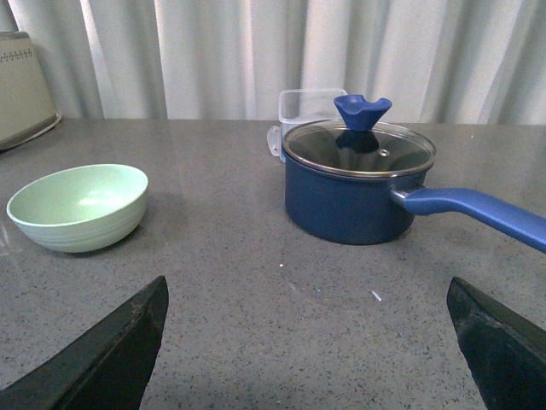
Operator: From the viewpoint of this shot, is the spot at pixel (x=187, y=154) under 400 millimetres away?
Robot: nope
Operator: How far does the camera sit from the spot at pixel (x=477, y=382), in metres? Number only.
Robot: 0.088
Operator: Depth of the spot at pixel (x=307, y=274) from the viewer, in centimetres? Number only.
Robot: 33.3
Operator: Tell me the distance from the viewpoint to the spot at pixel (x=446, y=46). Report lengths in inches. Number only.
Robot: 27.1
